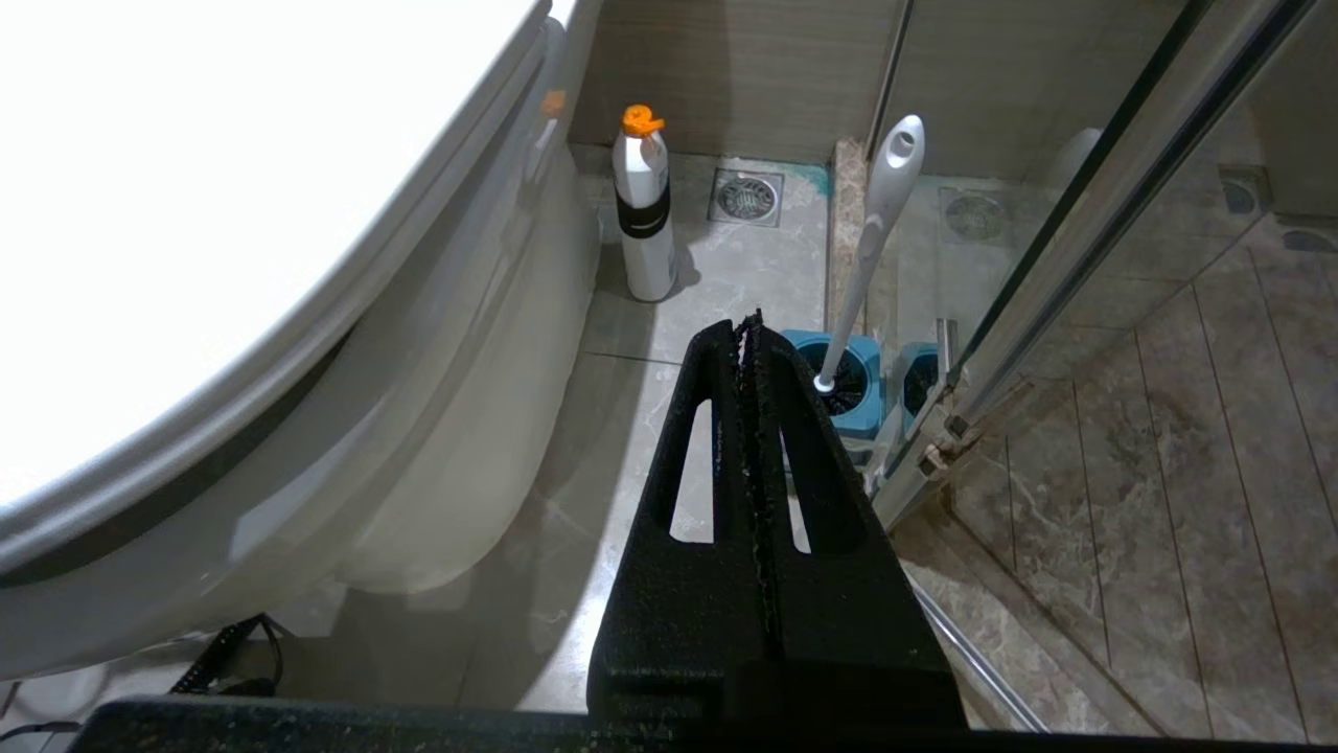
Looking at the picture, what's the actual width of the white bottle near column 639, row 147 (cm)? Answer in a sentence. The width across the white bottle near column 639, row 147 works out to 5.4 centimeters.
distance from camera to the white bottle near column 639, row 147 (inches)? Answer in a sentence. The distance between the lens and the white bottle near column 639, row 147 is 25.8 inches.
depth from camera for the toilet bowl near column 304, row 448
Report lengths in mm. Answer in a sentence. The camera sees the toilet bowl near column 304, row 448 at a depth of 331 millimeters.
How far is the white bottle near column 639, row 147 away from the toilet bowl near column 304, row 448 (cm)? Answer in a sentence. A straight line from the white bottle near column 639, row 147 to the toilet bowl near column 304, row 448 would be 44.0 centimeters long.
